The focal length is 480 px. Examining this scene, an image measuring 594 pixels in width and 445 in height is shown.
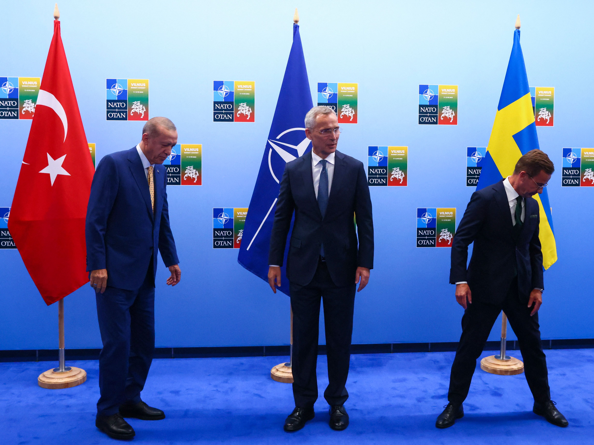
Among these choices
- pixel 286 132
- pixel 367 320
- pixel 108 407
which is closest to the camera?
pixel 108 407

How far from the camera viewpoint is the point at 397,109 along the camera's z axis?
12.5 feet

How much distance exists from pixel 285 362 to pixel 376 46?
2.52m

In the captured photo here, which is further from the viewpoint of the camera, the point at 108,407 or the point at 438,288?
the point at 438,288

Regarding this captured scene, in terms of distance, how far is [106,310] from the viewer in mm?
2483

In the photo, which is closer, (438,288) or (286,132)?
(286,132)

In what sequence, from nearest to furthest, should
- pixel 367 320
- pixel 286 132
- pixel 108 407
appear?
pixel 108 407, pixel 286 132, pixel 367 320

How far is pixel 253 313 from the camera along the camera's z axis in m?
3.83

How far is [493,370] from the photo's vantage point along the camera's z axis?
11.4ft

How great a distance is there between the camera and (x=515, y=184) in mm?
2563

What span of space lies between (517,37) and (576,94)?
32.6 inches

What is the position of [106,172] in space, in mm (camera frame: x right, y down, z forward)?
(-963, -251, 2440)

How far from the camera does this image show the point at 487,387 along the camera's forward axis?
322cm

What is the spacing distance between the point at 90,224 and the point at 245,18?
6.90ft

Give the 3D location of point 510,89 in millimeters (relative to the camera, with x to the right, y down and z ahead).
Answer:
(1558, -971, 3500)

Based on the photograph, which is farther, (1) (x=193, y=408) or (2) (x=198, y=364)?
(2) (x=198, y=364)

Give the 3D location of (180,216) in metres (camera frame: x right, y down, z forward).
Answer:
(-0.91, -0.04, 3.73)

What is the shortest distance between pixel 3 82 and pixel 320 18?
2397 millimetres

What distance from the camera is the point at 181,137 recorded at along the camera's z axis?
145 inches

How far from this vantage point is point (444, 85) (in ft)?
12.6

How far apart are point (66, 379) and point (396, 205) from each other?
2.69 meters

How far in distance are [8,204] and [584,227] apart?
4.54m

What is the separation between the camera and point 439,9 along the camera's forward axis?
3796 millimetres
